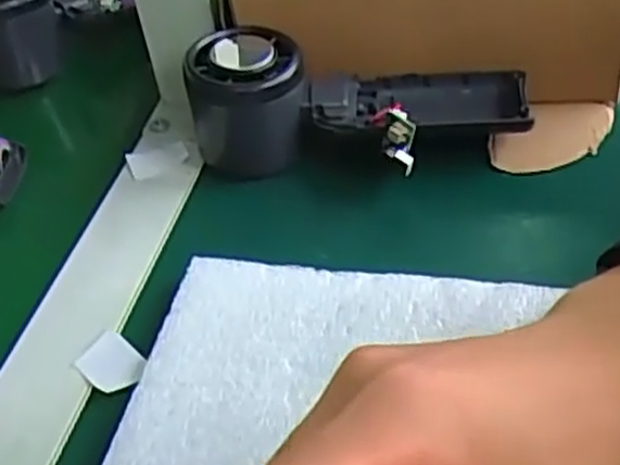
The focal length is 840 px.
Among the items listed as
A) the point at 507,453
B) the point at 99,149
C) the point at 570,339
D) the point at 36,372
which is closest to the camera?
the point at 507,453

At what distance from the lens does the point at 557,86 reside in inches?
16.43

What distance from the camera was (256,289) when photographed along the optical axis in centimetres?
34.7

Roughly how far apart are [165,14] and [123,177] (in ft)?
0.277

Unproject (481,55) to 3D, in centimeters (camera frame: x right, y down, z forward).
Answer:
(8.6, -8.8, 41.1)

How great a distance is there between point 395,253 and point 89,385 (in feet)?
0.500

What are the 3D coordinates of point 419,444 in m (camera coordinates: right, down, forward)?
(0.026, 0.049, 0.194)

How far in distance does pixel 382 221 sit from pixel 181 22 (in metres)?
0.144

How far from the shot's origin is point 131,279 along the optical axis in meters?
0.381

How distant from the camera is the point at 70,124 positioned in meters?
0.539

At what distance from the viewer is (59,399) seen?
332 millimetres

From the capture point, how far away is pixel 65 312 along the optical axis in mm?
374

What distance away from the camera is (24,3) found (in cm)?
47.7

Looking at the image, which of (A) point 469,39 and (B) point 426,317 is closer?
(B) point 426,317

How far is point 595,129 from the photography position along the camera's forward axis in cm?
41.1

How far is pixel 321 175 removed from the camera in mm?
410

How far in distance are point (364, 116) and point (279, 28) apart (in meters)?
0.061

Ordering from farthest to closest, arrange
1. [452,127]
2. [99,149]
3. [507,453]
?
[99,149] → [452,127] → [507,453]

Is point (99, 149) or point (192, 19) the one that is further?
point (99, 149)

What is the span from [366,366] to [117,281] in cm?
19.3

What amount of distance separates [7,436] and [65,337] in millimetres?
52

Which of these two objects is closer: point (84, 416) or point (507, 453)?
point (507, 453)

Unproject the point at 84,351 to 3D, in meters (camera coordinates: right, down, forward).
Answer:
(-0.090, 0.047, 0.344)
